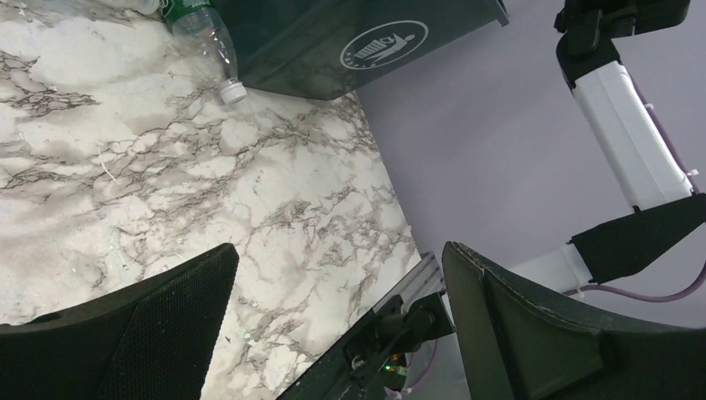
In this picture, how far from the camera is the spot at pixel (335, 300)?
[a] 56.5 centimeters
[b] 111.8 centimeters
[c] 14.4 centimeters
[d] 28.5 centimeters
a
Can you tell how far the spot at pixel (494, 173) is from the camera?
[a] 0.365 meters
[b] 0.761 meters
b
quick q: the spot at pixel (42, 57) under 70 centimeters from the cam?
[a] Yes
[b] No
a
